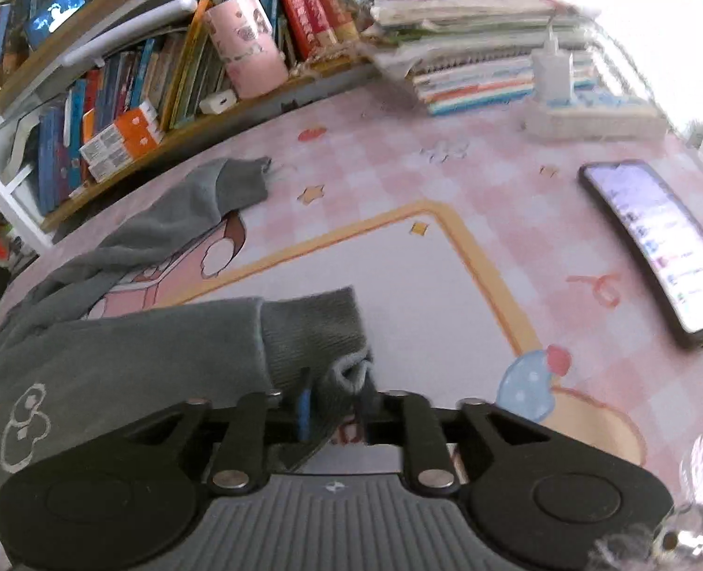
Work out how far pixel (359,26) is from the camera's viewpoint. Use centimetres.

around 45.2 cm

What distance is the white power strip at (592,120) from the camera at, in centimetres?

around 23.7 cm

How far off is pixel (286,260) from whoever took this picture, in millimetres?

around 249 mm

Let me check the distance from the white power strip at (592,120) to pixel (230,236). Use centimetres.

around 35.1 cm

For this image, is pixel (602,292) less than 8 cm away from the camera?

no

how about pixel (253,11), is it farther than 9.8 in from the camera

yes

